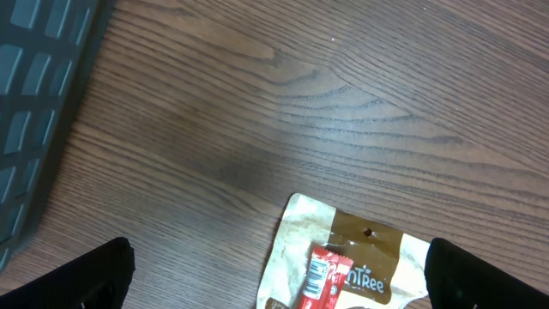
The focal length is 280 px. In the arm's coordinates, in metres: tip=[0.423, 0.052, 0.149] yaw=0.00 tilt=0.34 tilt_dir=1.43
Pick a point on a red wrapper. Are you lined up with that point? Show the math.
Red wrapper: at (330, 265)
Spot straight below the gripper: (265, 171)
Error right in the image ≈ 0.053 m
Error up in the image ≈ -0.073 m
Image right, in the arm's axes = (cos(yaw), sin(yaw)) = (cos(0.00), sin(0.00)) = (1.000, 0.000)
Image up, in the arm's axes = (-sin(yaw), cos(yaw)) = (0.000, 1.000)
Move = error right × image right + error up × image up = 0.053 × (1.000, 0.000) + (-0.073) × (0.000, 1.000) = (0.053, -0.073) m
Target = tip + move = (0.423, 0.052) + (0.053, -0.073) = (0.476, -0.021) m
Distance to move = √(0.053² + (-0.073)²) = 0.090 m
Lined up (within 0.02 m)? 0.090 ≥ 0.02, so no
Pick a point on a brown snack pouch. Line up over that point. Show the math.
Brown snack pouch: at (388, 253)
Spot straight below the gripper: (265, 171)
Error right in the image ≈ 0.113 m
Error up in the image ≈ -0.075 m
Image right, in the arm's axes = (cos(yaw), sin(yaw)) = (cos(0.00), sin(0.00)) = (1.000, 0.000)
Image up, in the arm's axes = (-sin(yaw), cos(yaw)) = (0.000, 1.000)
Move = error right × image right + error up × image up = 0.113 × (1.000, 0.000) + (-0.075) × (0.000, 1.000) = (0.113, -0.075) m
Target = tip + move = (0.423, 0.052) + (0.113, -0.075) = (0.536, -0.023) m
Distance to move = √(0.113² + (-0.075)²) = 0.136 m
Already lined up (within 0.02 m)? 0.136 ≥ 0.02, so no
